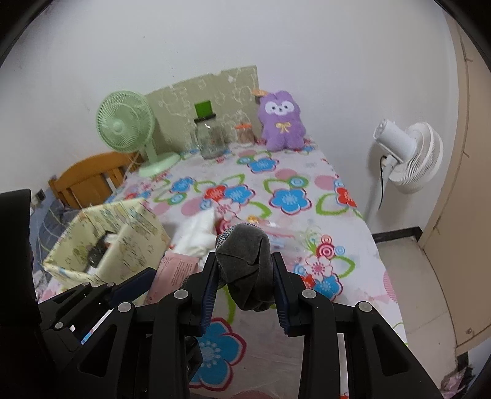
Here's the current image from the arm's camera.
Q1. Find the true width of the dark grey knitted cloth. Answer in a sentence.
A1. Edge to edge, the dark grey knitted cloth spans 2.8cm.

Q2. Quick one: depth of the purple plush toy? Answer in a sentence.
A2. From the look of it, the purple plush toy is 51.6cm from the camera.

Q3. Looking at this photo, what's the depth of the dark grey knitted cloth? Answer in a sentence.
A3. The dark grey knitted cloth is at a depth of 9.9cm.

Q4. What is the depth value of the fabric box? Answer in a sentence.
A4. The fabric box appears at a camera distance of 23.6cm.

